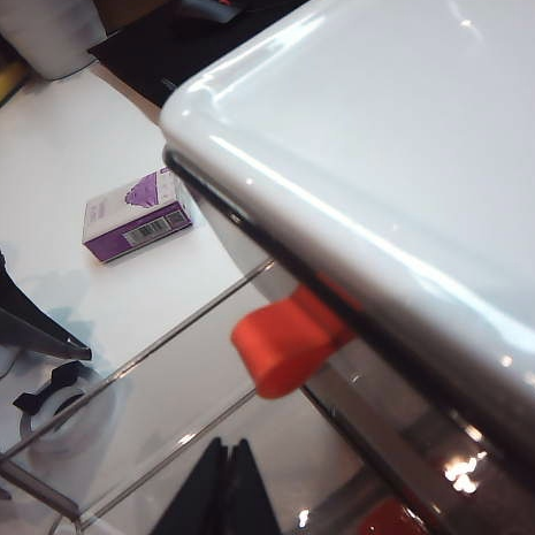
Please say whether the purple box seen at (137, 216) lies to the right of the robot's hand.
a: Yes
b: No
b
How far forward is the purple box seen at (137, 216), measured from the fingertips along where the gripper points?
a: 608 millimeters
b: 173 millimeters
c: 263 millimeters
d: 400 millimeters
c
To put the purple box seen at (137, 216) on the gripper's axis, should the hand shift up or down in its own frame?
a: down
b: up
a
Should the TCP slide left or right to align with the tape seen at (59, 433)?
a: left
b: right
a
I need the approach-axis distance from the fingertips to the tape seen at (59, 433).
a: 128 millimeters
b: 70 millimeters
a
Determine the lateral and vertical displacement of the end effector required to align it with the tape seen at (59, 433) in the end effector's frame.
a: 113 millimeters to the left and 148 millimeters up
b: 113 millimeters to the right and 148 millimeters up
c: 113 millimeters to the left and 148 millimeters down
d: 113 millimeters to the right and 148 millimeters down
c
